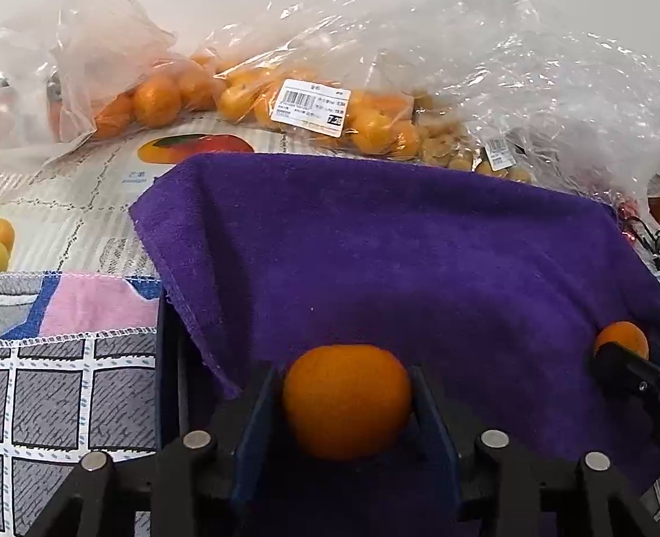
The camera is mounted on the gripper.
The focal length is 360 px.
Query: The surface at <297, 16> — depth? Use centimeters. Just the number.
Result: 22.9
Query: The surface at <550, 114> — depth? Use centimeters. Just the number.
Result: 23.8
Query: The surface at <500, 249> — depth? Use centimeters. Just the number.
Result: 22.0
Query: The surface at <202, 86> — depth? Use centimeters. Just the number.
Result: 25.5
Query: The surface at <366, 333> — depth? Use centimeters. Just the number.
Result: 15.8
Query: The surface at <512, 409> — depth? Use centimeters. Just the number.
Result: 14.5
